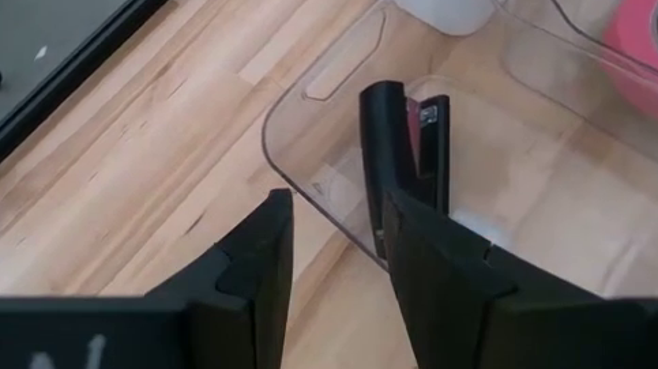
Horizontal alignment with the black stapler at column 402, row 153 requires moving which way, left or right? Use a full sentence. The black stapler at column 402, row 153 is positioned to the gripper's right.
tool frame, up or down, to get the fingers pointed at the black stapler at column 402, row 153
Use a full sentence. To aim directly at the black stapler at column 402, row 153, the end effector must shift, in its own frame, down.
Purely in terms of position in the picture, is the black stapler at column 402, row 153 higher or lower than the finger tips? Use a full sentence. The black stapler at column 402, row 153 is higher in the picture.
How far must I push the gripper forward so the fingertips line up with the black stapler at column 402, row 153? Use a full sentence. The along-axis distance from the fingertips to the black stapler at column 402, row 153 works out to 16.7 cm.
